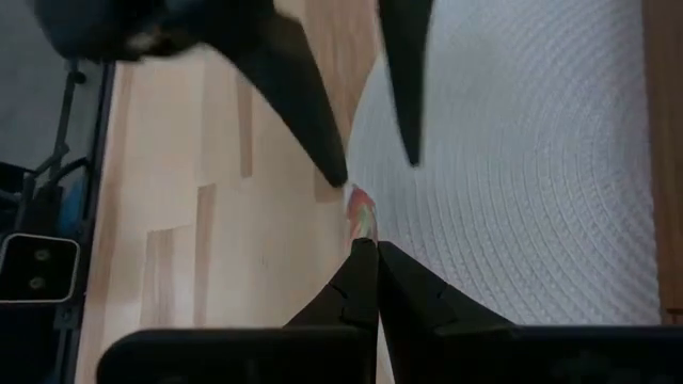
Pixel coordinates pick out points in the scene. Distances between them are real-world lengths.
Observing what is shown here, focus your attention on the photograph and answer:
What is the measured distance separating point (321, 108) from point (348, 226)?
8.7 cm

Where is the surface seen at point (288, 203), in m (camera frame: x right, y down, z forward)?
(-0.032, 0.006, 0.208)

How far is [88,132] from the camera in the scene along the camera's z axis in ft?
0.948

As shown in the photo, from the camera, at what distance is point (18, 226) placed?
8.77 inches

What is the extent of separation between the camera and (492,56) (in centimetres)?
18.5

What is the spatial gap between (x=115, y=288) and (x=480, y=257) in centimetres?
23.6

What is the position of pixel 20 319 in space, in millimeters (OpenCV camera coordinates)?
(-227, 89, 243)

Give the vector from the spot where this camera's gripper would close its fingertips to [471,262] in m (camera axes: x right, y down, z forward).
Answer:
(0.047, 0.013, 0.046)

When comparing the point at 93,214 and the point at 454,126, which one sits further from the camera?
the point at 93,214

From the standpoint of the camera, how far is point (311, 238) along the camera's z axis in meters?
0.197

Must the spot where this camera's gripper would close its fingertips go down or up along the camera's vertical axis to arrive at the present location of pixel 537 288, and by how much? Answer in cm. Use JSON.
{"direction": "down", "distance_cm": 2.1}

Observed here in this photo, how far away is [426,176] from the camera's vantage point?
0.176 m

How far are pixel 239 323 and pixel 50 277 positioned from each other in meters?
0.136

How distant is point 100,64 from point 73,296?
0.204m

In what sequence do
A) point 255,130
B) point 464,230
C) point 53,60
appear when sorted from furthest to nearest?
point 53,60, point 255,130, point 464,230

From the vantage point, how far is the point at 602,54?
0.542 ft

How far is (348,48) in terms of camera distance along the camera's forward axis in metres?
0.223

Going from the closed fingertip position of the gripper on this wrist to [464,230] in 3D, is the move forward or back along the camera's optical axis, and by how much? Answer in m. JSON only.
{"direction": "forward", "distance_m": 0.051}

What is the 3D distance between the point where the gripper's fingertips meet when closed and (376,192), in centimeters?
7.7

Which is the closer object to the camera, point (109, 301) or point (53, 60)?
point (109, 301)

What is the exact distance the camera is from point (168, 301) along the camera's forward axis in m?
0.220

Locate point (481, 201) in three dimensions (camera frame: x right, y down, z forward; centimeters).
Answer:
(6.5, 0.4, 16.2)

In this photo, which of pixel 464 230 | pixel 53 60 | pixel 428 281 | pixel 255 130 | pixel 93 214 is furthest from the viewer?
pixel 53 60

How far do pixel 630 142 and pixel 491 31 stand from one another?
0.089 meters

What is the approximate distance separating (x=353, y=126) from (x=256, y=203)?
0.076 metres

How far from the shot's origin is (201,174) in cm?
23.7

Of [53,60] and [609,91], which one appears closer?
[609,91]
